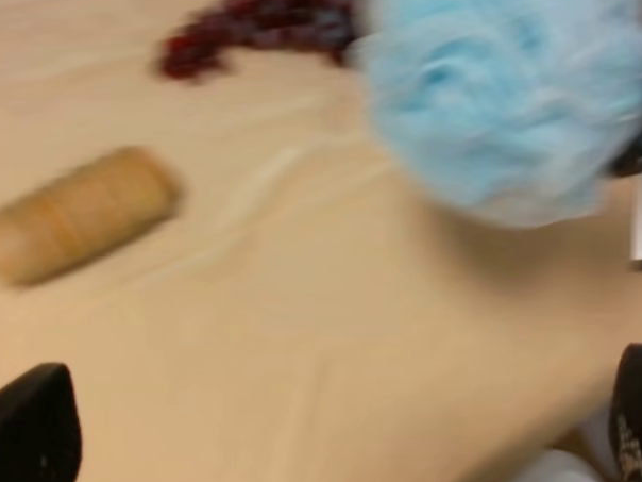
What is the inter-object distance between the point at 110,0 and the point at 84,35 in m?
0.042

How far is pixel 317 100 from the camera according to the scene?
0.524m

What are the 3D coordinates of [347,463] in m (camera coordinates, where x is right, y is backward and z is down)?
(0.016, -0.404, 0.138)

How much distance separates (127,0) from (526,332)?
1.332 feet

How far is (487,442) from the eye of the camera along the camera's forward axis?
432mm

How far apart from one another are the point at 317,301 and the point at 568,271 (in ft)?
0.663

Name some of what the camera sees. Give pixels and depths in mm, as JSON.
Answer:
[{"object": "grapes", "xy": [256, 28], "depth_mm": 522}]

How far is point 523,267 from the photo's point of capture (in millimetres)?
498

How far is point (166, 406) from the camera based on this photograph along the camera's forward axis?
1.302 ft

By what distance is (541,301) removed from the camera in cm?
48.8

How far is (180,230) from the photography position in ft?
1.477

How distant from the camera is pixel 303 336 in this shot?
17.15 inches

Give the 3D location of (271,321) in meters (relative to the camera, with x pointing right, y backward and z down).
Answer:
(-0.033, -0.436, 0.054)

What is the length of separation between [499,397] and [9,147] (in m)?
0.379

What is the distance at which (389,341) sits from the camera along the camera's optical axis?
1.469ft
